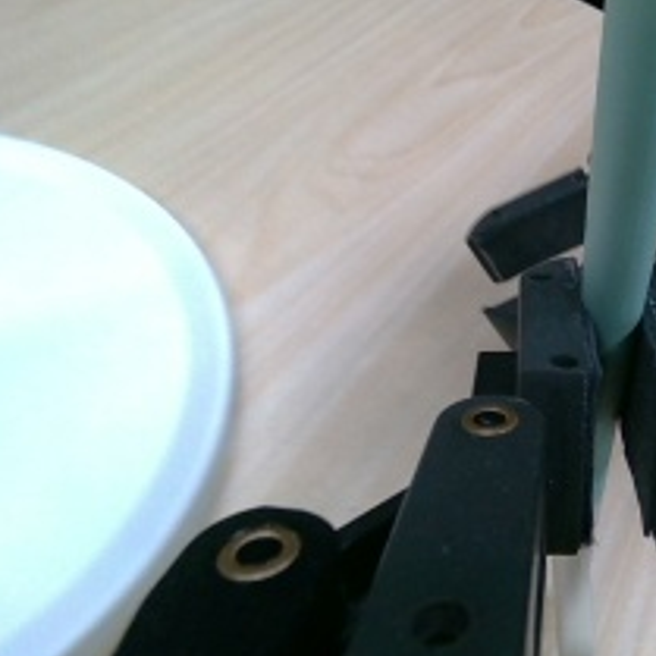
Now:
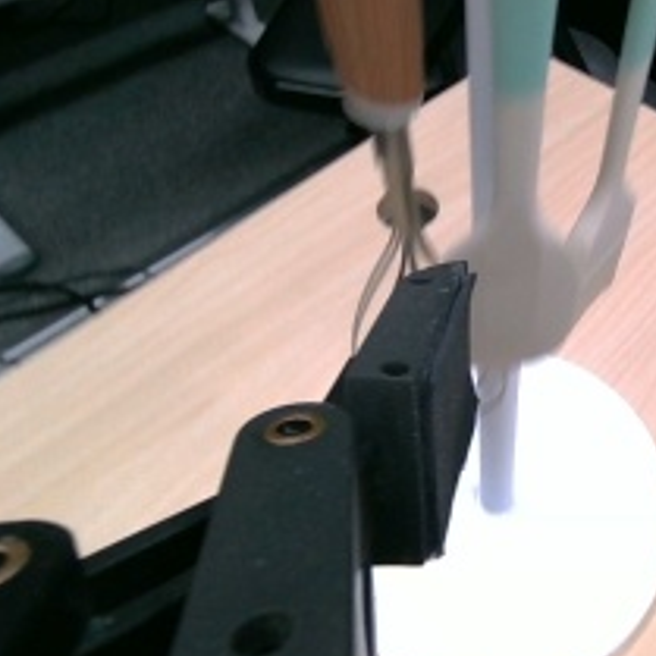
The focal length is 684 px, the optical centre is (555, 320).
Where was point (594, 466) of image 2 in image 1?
[79, 321]
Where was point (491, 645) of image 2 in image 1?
out of view
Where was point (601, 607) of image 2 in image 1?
[16, 595]
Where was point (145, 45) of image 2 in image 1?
out of view
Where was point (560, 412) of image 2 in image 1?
[25, 232]
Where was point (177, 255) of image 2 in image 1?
out of view
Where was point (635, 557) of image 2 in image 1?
[130, 482]
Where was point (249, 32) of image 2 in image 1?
out of view
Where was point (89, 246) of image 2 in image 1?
out of view
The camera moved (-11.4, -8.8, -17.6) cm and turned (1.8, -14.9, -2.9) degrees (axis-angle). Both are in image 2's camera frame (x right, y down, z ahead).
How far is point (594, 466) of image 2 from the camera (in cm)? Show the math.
Match in image 1: (79, 321)
Lens distortion: small
Without the rotation = (79, 321) rotated by (-1.8, 14.9, 2.9) degrees = (307, 324)
Disparity in x = 307 - 594 = -287 px
Pixels from centre = 307 - 555 = -248 px
Depth = (focal length * move right - pixels from centre * move ahead) / disparity = (684 * (-11.4) - (-248) * (-17.6)) / (-287) = (-7797.6 - 4364.8) / (-287) = -12162.4 / (-287) = 42.4 cm
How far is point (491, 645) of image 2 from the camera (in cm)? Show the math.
Match in image 1: out of view, so can't triangulate
Depth ≈ 35.3 cm
